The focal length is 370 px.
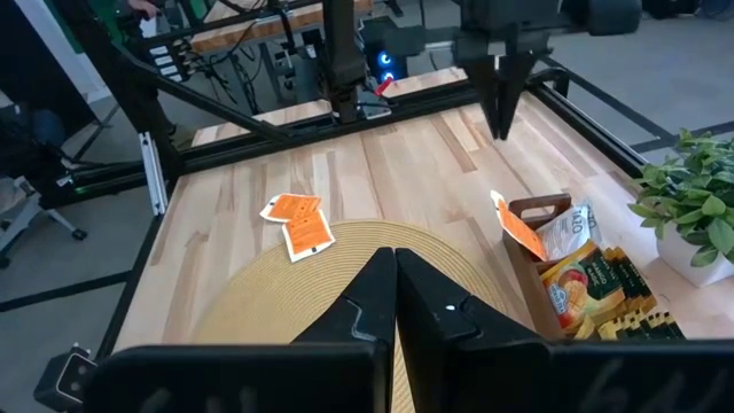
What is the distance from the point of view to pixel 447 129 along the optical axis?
69.8 cm

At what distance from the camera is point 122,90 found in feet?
2.036

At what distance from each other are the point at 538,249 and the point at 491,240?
0.279ft

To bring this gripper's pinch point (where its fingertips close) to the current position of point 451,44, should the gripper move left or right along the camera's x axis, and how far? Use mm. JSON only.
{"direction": "right", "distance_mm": 60}

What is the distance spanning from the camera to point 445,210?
53.9cm

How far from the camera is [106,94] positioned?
369.6 centimetres

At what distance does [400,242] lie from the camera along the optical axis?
20.02 inches

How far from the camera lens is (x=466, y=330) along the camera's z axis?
62 millimetres

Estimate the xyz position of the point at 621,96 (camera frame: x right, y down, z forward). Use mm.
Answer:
(1537, -637, 2202)

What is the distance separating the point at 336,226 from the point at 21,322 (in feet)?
6.524

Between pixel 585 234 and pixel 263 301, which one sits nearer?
pixel 585 234

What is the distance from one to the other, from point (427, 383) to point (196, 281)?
1.704 ft

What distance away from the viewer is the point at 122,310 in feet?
1.676

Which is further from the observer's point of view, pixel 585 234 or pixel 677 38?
pixel 677 38

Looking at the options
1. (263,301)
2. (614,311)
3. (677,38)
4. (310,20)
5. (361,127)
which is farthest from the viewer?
(677,38)

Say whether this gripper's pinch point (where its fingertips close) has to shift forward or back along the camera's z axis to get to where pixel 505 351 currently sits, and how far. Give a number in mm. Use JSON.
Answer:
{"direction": "back", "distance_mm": 64}

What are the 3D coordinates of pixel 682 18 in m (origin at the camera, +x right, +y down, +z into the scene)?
(2.442, -1.411, 2.819)

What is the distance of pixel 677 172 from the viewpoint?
0.357 m

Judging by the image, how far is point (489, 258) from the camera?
46.4cm

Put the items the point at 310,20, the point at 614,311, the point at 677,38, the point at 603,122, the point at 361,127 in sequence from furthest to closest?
1. the point at 677,38
2. the point at 603,122
3. the point at 310,20
4. the point at 361,127
5. the point at 614,311

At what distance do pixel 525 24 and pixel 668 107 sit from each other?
7.851 ft

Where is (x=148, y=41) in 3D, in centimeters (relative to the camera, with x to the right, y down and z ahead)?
(-92.8, -69.5, 158.4)

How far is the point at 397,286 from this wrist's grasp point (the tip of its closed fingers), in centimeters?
2.7

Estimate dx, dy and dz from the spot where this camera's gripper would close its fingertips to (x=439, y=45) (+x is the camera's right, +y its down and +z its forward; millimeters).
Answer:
(50, -146, 190)

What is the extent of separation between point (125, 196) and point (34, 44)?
5.175 feet

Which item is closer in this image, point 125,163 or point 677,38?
point 125,163

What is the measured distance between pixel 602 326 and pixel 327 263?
12.53 inches
